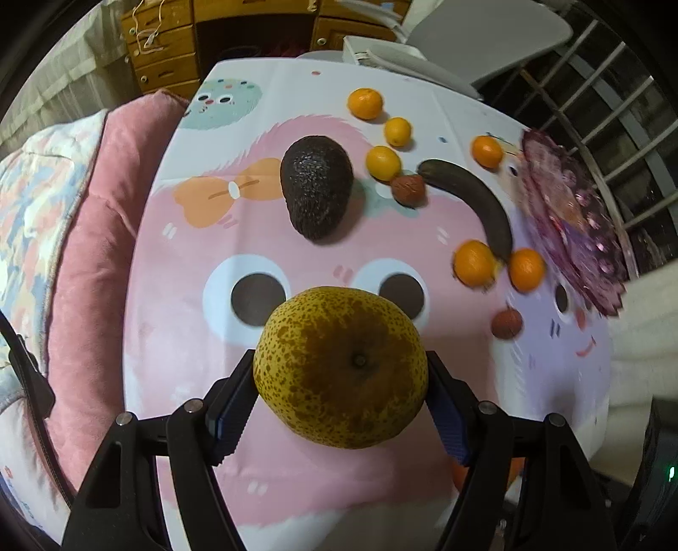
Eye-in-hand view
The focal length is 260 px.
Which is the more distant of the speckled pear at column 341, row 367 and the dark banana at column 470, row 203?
The dark banana is further away.

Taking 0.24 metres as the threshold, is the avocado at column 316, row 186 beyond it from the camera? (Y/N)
N

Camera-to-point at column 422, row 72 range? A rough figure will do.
Somewhere near 0.30 metres.

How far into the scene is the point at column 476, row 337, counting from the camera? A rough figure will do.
The camera is 0.21 metres from the point at column 476, row 337.

